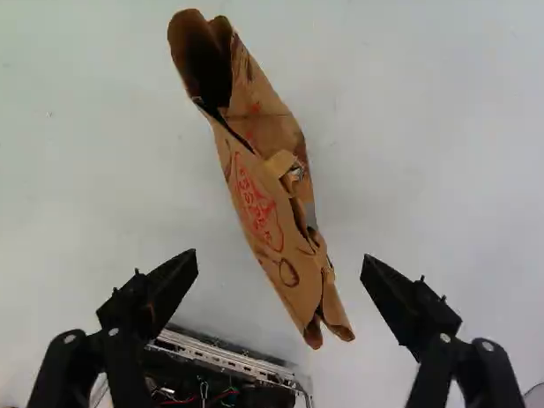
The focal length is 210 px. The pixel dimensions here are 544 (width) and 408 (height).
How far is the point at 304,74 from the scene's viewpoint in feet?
1.440

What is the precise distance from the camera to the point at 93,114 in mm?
436

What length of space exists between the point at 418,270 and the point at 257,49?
69.6cm

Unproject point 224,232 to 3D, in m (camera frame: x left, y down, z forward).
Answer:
(0.118, 0.071, 0.526)

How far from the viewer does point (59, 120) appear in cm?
43.7

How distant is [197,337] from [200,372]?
93 millimetres

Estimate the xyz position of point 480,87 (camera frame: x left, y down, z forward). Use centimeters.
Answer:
(-47.3, -26.4, 45.7)

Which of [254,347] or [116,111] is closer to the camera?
[116,111]

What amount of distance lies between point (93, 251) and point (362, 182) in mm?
691

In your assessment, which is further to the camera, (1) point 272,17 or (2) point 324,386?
(2) point 324,386

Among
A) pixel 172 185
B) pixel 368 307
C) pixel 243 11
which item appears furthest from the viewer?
pixel 368 307

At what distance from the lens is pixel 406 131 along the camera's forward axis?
481 millimetres

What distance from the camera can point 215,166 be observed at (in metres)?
0.475

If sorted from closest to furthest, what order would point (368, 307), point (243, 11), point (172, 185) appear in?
point (243, 11) < point (172, 185) < point (368, 307)

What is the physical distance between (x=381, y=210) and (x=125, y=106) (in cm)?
62.2

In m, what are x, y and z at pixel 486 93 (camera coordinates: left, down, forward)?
(-0.491, -0.253, 0.461)

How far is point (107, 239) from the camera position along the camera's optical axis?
52.1cm

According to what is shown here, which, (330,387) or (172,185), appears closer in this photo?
(172,185)

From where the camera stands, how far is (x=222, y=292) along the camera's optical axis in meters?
0.591

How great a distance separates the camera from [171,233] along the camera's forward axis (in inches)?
20.55

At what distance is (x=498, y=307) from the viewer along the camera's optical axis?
64.5cm

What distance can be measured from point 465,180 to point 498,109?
0.174m

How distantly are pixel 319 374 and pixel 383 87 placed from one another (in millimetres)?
885
